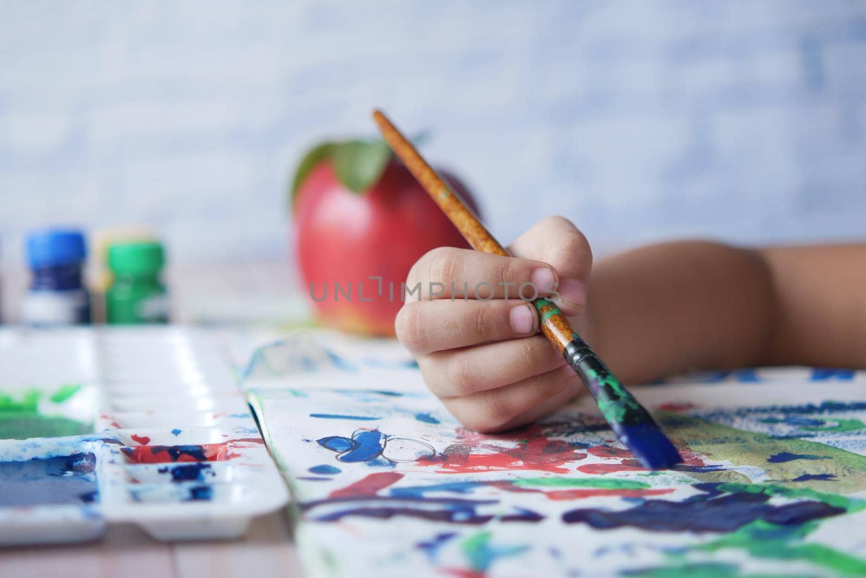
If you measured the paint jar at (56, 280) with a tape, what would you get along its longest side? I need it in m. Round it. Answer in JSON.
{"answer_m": 0.05}

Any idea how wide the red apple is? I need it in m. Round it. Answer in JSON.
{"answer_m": 0.08}

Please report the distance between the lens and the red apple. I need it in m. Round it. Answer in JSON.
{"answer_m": 0.60}

